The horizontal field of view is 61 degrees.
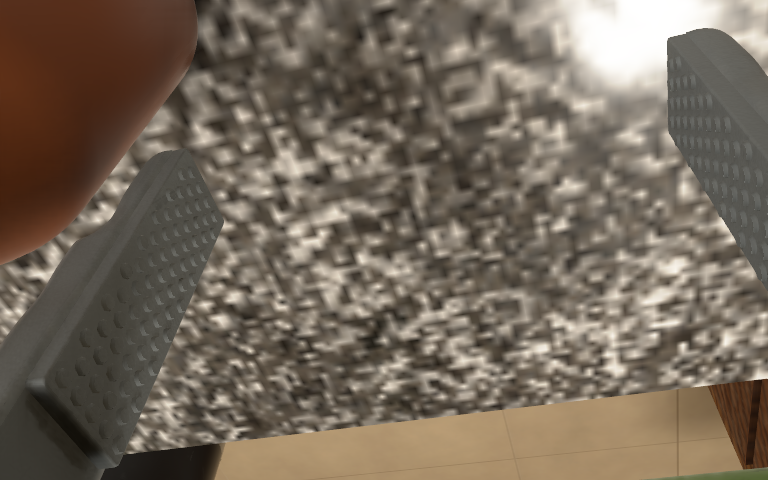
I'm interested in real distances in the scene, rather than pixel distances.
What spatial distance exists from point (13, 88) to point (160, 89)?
6.3 centimetres

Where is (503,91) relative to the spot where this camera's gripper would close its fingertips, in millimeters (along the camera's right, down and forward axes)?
(34, -30, 84)

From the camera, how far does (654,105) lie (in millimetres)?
228

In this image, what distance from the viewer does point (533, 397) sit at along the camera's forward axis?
0.326m

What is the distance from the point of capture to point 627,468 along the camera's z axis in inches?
74.14

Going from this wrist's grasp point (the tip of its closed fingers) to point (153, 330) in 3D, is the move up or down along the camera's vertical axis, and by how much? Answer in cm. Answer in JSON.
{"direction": "down", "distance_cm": 3.9}

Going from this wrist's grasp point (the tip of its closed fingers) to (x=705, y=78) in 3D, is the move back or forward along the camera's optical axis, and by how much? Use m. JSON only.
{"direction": "back", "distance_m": 0.034}

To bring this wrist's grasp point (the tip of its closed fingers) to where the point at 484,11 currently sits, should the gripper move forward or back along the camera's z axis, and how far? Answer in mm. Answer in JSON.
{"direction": "forward", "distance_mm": 67}

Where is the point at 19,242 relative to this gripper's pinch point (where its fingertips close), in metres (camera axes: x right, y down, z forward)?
(-0.088, 0.023, -0.002)

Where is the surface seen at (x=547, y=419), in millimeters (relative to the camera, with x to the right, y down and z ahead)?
(448, 492, 1771)

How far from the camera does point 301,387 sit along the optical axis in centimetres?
33.2

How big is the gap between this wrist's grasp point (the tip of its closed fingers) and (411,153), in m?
0.102

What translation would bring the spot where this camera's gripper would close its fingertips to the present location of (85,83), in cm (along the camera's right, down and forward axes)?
(-7.6, -1.3, 0.2)

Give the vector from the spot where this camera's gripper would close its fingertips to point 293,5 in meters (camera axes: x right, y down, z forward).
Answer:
(-0.038, -0.055, 0.070)

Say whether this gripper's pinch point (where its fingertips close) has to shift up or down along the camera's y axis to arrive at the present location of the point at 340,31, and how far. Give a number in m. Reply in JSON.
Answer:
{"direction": "up", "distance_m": 0.048}

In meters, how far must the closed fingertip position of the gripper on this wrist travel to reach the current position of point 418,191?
0.111

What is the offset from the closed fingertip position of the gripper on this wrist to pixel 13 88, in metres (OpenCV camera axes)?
(-0.082, -0.008, -0.016)

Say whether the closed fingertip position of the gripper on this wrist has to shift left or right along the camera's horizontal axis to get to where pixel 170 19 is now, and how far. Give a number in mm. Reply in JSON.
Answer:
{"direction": "left", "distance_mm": 71}

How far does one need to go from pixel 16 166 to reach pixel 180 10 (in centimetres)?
9.0

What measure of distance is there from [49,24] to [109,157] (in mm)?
34
